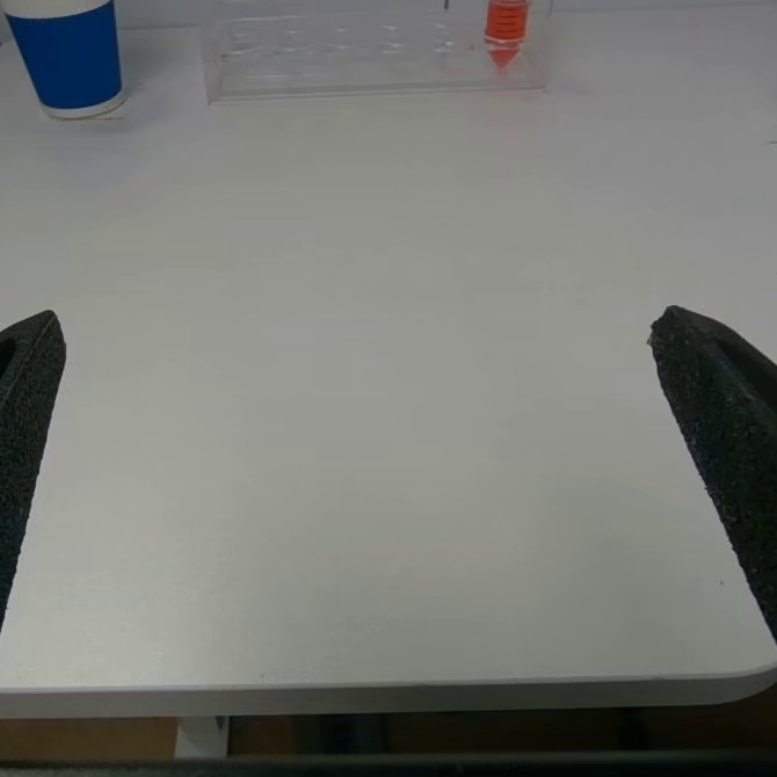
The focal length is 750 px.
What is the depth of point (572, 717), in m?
0.231
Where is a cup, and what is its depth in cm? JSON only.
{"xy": [60, 7], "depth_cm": 47.0}
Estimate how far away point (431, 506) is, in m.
0.264
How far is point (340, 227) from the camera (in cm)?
40.2
